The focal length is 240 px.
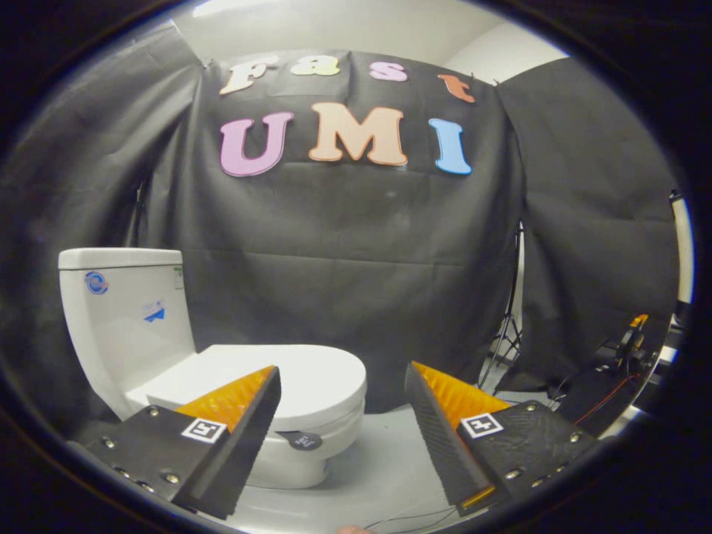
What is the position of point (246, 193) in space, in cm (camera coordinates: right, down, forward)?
(-39.8, -31.3, 79.6)

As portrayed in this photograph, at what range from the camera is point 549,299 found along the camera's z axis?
79.5 centimetres

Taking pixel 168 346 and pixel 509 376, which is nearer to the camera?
pixel 168 346

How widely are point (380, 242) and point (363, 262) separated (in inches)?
3.75

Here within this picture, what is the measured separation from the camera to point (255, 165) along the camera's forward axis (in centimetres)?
79.8

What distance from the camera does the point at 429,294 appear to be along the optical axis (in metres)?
0.825

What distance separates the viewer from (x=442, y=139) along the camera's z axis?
32.54 inches

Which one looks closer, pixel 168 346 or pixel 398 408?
pixel 168 346

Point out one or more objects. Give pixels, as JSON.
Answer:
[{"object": "toilet lid", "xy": [300, 375]}]

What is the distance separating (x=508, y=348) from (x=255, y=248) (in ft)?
4.073

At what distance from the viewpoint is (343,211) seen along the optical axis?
82.7cm

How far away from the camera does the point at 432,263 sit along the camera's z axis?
2.705 feet

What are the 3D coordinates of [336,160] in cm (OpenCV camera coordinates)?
(-6.7, -44.8, 81.1)

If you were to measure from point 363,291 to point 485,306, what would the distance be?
51.2 centimetres

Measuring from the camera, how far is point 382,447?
1.839ft

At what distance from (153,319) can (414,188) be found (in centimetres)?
93.7

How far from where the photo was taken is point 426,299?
0.826 meters
